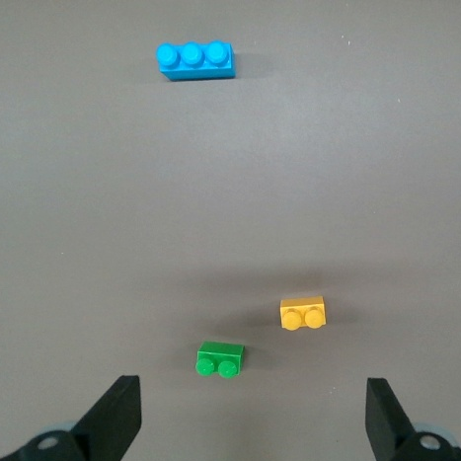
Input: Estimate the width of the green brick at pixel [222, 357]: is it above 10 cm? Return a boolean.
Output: false
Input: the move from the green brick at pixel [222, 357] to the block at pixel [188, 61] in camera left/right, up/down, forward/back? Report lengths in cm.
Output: 3.5 cm left / 38.6 cm up / 5.5 cm back
